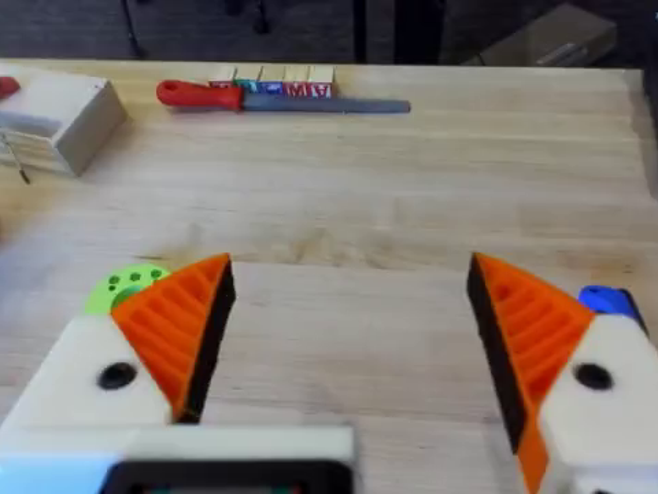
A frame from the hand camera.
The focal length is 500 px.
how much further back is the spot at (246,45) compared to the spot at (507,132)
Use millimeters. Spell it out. One thousand seven hundred four millimetres.
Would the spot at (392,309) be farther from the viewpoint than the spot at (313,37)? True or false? False.
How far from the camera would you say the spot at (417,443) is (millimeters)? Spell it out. Three hundred eighty-eight millimetres.
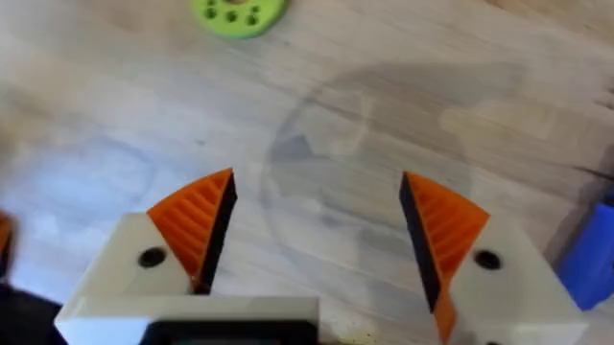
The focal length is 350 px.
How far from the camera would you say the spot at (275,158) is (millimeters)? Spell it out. Three hundred sixty-two millimetres.
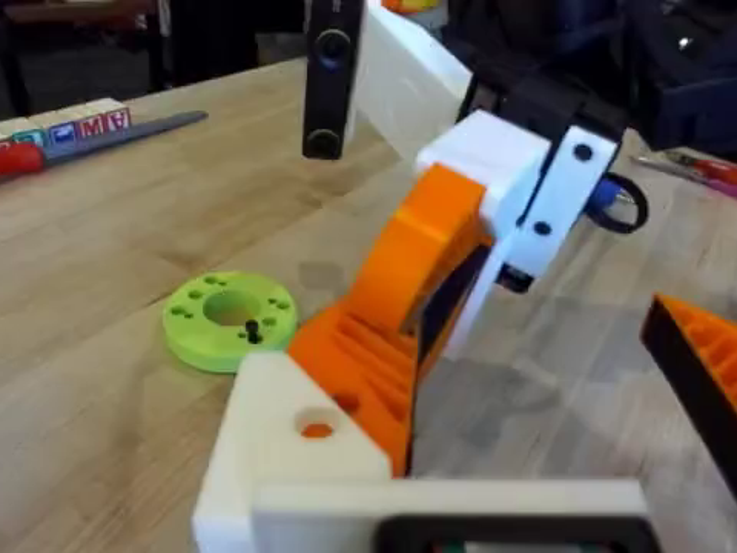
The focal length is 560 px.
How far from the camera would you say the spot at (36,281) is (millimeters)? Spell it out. Four hundred fifteen millimetres.
